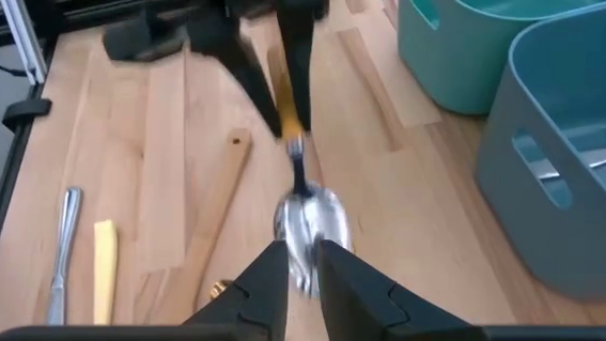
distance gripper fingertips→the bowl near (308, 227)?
7.7 cm
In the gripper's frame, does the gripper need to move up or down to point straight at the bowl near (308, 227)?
down
